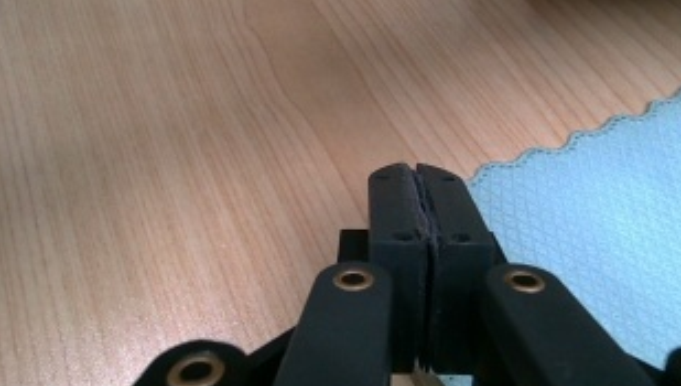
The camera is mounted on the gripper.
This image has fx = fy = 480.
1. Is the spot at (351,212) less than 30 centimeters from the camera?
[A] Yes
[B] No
A
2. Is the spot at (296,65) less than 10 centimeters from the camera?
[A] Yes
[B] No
B
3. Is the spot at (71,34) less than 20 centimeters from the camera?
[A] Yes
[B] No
A
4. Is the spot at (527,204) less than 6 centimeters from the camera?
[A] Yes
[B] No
B
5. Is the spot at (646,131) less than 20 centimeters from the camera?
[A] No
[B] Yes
B
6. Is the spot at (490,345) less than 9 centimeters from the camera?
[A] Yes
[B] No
A
